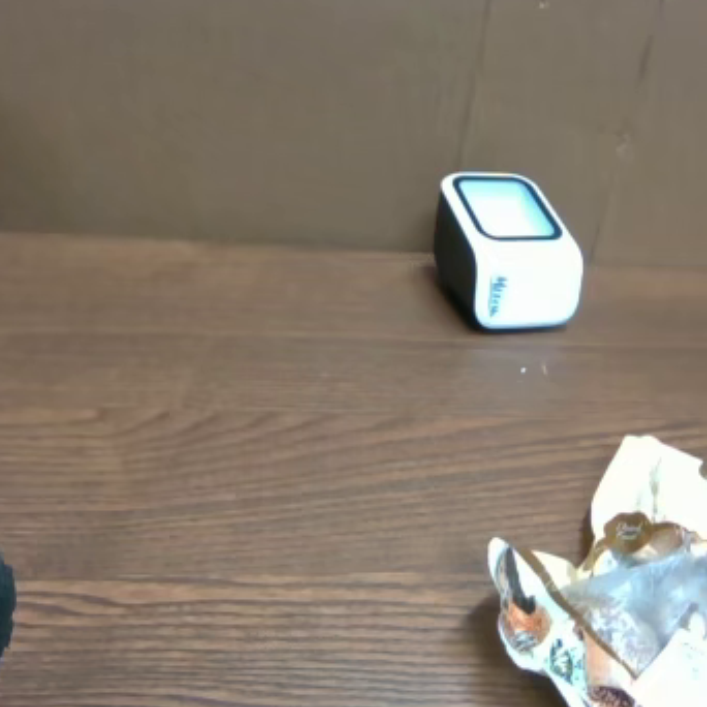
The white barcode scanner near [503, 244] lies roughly 42 centimeters from the fingertips.
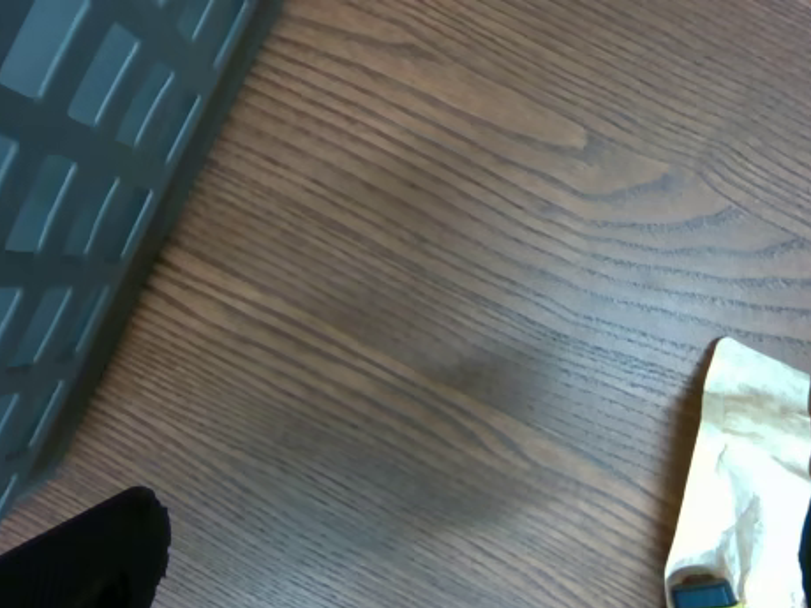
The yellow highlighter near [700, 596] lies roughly 16 centimeters from the fingertips.
